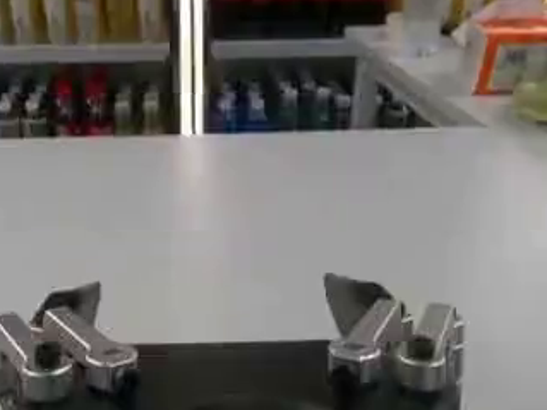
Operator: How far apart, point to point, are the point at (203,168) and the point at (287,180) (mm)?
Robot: 82 mm
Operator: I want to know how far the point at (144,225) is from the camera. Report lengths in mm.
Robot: 450 mm
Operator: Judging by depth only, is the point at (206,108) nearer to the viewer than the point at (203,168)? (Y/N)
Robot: N
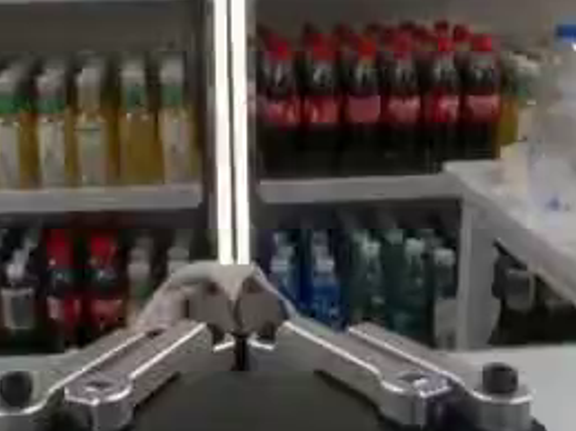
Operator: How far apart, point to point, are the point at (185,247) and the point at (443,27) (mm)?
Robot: 685 mm
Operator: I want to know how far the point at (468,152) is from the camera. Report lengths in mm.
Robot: 1333 mm
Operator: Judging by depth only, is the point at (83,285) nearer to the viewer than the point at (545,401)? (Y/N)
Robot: N
